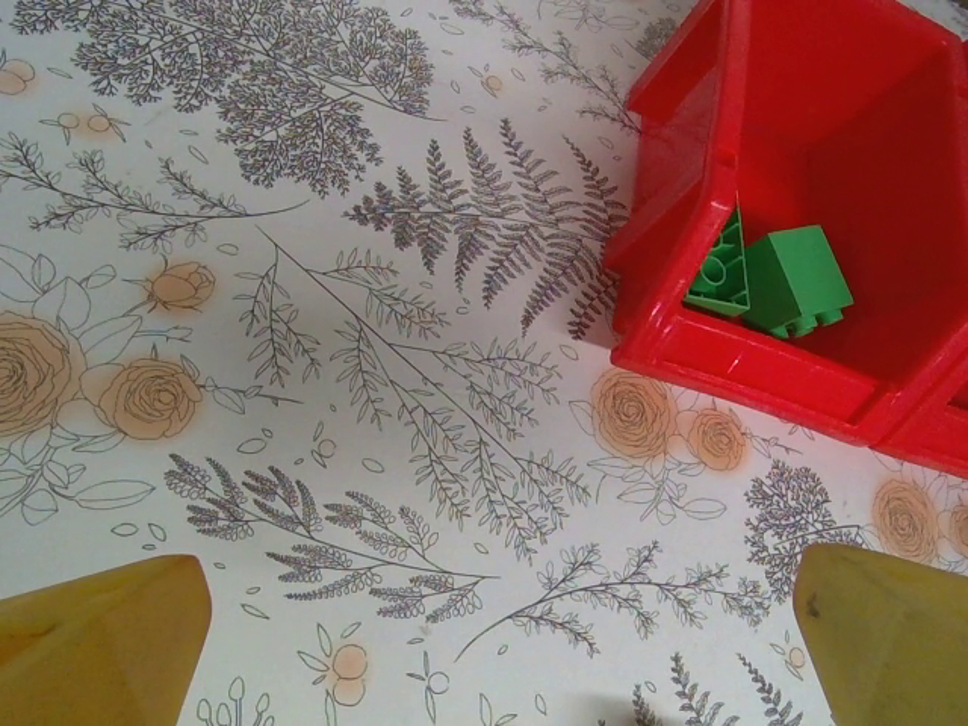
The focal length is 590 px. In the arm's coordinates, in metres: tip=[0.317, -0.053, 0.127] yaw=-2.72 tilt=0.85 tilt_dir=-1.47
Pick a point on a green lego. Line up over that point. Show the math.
Green lego: pixel (797, 286)
Where the gripper would land: (383, 578)
Gap right in the image: about 0.161 m
Gap up in the image: about 0.113 m
Image right, in the arm's axes = (cos(yaw), sin(yaw)) = (cos(-2.72), sin(-2.72)) = (-0.912, -0.409)
Image up, in the arm's axes = (-sin(yaw), cos(yaw)) = (0.409, -0.912)
Move = gap right * image right + gap up * image up = 0.161 * (-0.912, -0.409) + 0.113 * (0.409, -0.912) = (-0.101, -0.169) m
New position = tip + move = (0.317, -0.053) + (-0.101, -0.169) = (0.216, -0.222) m
Length of the move = sqrt((-0.101)^2 + (-0.169)^2) = 0.197 m
Lined up already (within 0.02 m)? 0.197 >= 0.02, so no
